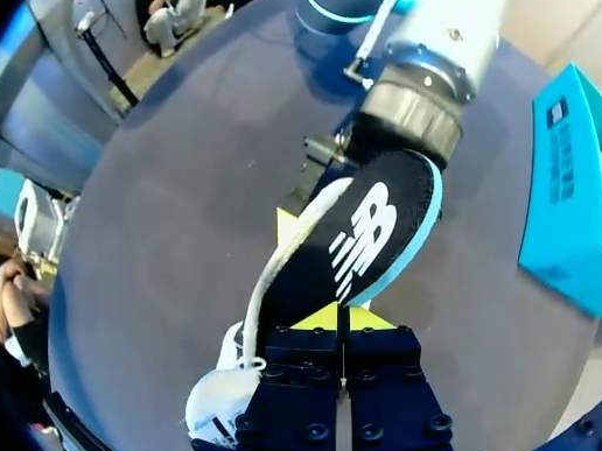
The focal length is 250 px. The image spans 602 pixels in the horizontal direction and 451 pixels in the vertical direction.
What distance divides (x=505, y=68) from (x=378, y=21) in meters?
0.415

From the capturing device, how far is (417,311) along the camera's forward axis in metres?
0.230

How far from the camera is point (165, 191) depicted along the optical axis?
28.1 cm

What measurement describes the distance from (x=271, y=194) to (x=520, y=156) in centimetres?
37.6

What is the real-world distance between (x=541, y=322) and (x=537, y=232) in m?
0.141

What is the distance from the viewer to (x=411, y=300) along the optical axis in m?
0.234

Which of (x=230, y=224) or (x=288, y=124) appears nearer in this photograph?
(x=230, y=224)

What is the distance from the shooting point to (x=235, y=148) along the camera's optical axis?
0.285 meters

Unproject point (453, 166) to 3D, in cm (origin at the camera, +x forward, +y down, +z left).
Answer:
(26.0, -7.5, -19.0)

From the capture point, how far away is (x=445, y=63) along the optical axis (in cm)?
13.2

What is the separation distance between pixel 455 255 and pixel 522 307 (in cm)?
13.8

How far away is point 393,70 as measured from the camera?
153 millimetres

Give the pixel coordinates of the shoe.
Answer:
(224, 387)

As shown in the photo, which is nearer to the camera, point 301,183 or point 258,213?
point 301,183

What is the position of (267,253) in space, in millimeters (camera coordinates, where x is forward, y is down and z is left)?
(256, 29, 35)

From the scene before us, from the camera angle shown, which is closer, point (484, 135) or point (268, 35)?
point (484, 135)

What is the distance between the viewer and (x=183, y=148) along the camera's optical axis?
292 mm

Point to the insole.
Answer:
(369, 234)

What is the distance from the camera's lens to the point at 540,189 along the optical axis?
21.9 centimetres
